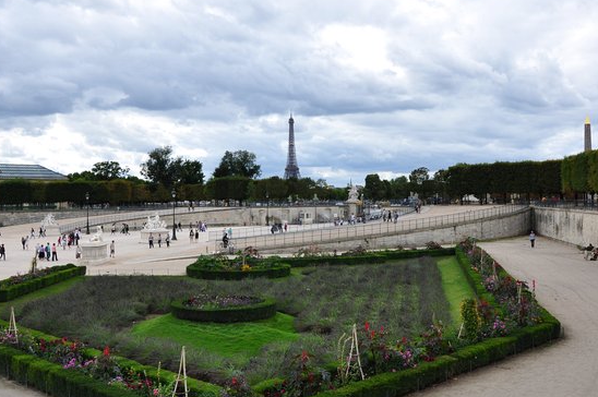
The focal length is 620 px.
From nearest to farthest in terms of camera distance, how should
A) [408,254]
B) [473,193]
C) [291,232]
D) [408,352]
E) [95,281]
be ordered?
[408,352], [95,281], [408,254], [291,232], [473,193]

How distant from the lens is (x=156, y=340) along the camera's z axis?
16.7m

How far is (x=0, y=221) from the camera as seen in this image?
72.0 meters

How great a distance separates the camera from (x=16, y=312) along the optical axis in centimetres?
2124

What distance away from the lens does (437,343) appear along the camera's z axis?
14.6 metres

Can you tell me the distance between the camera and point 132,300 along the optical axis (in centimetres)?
2239

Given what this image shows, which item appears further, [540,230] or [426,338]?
[540,230]

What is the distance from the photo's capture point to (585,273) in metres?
30.5

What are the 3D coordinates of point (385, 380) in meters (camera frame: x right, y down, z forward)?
(1.74, 3.65, 12.55)

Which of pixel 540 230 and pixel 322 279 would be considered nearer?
pixel 322 279

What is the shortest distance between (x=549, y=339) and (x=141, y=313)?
12764 mm

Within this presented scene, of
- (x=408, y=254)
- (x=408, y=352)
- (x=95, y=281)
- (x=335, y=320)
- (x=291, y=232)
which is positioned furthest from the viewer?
(x=291, y=232)

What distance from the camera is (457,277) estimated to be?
28402 mm

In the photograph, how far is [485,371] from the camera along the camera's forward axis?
47.8 ft

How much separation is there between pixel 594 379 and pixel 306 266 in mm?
20464

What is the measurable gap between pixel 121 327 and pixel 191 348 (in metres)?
3.67

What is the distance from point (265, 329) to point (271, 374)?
515 centimetres

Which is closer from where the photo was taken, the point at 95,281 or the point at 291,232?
the point at 95,281

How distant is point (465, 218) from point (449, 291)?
986 inches

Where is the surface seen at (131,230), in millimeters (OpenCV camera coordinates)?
(-18310, 3531, 68211)

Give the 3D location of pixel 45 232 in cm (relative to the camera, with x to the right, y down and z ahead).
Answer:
(-2376, 323, 5848)

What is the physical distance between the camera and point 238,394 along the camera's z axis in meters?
11.2

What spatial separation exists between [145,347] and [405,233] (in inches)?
1213
